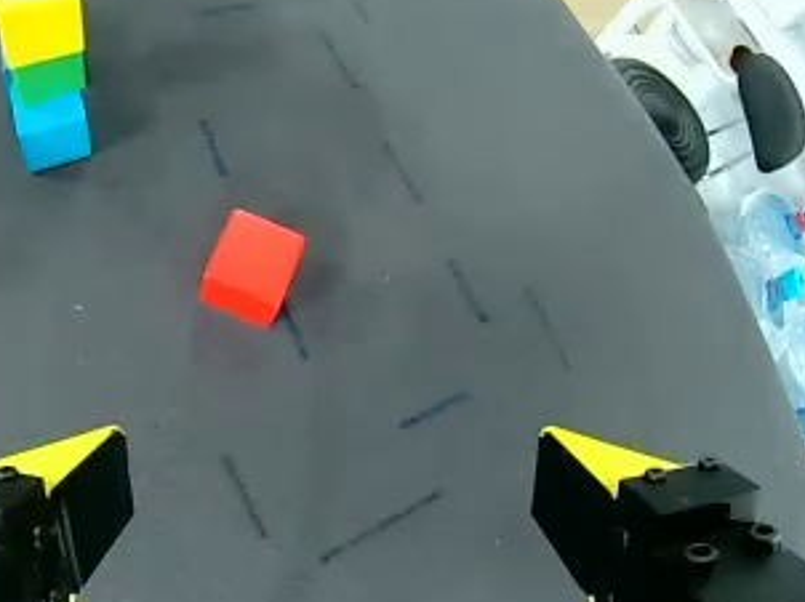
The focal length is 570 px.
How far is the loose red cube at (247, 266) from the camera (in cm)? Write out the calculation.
Physical size ≈ 3.2 cm
Endpoints: (211, 252), (292, 285)
Apparent size = √((292 - 211)² + (285 - 252)²) = 87 px
Distance from the camera = focal length × physical size / apparent size = 570 × 3.2 / 87 = 21.0 cm
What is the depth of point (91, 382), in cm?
19.5
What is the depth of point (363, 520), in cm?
20.2
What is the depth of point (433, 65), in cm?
31.4
